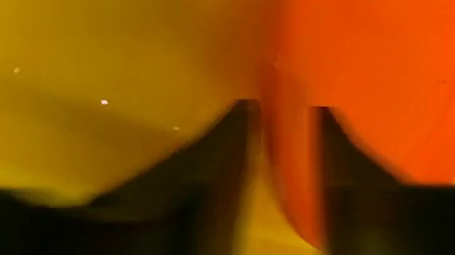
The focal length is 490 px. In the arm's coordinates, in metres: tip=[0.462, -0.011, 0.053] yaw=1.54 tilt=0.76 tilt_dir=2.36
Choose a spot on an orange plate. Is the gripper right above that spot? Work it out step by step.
Orange plate: pixel (392, 36)
Going straight down, the gripper lands at: (232, 78)
Offset right in the picture ≈ 0.064 m
Offset up in the picture ≈ 0.009 m
Picture right, in the arm's axes = (cos(yaw), sin(yaw)) = (cos(1.54), sin(1.54)) = (0.031, 1.000)
Picture up, in the arm's axes = (-sin(yaw), cos(yaw)) = (-1.000, 0.031)
Move = offset right × picture right + offset up × picture up = 0.064 × (0.031, 1.000) + 0.009 × (-1.000, 0.031) = (-0.007, 0.064) m
Goal = tip + move = (0.462, -0.011) + (-0.007, 0.064) = (0.455, 0.053) m
Length of the move = √((-0.007)² + 0.064²) = 0.064 m
Lined up (within 0.02 m)? 0.064 ≥ 0.02, so no
